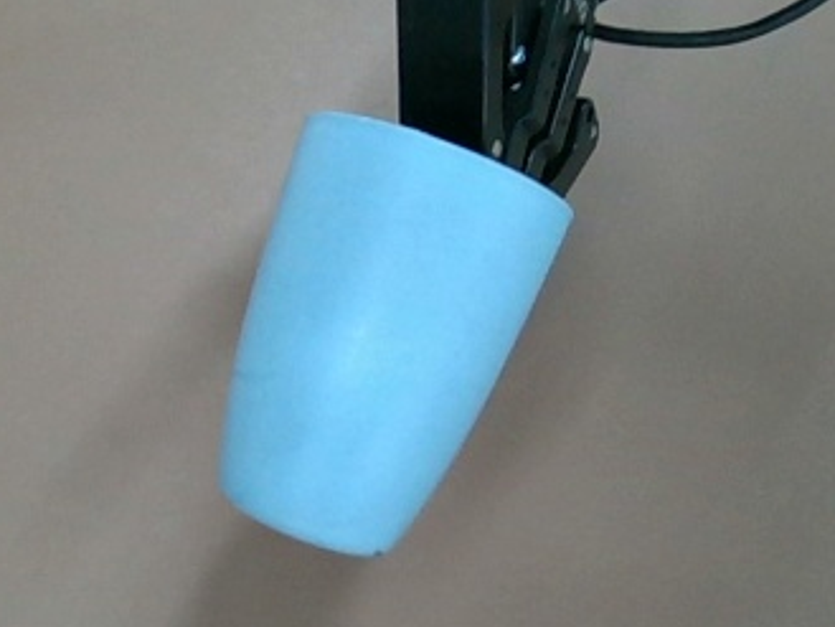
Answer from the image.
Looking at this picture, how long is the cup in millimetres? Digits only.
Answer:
124
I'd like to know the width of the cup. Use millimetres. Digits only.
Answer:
79
